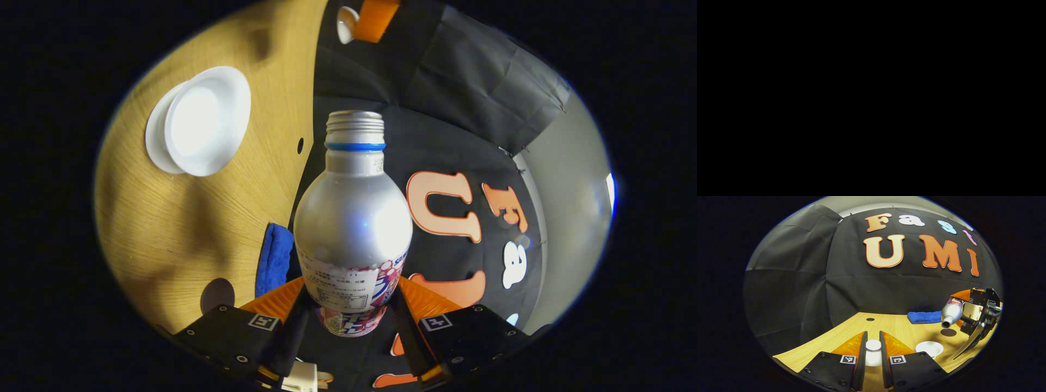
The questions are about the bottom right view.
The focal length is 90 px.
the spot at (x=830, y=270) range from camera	62.3 cm.
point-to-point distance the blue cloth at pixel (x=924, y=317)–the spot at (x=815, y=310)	75.3 cm.
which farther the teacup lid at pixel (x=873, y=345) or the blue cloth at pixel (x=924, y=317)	The blue cloth.
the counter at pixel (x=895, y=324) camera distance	48.1 cm.
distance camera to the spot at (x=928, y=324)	41.4 cm.
